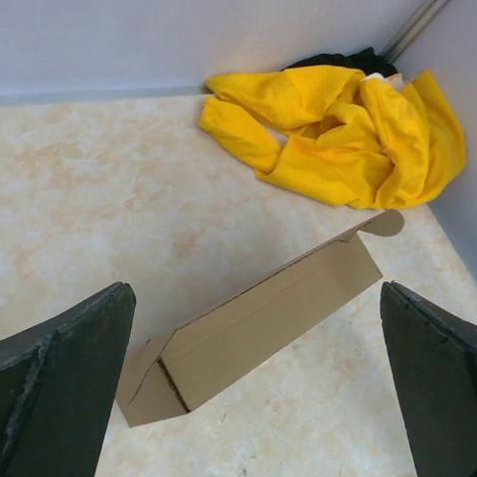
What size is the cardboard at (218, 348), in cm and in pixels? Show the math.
Physical size ≈ 30.7 cm
Edge pixels: (119, 404), (373, 262)
Apparent size = sqrt((373 - 119)^2 + (404 - 262)^2) = 291 px
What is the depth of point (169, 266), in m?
0.559
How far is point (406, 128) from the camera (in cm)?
77.3
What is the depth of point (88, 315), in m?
0.110
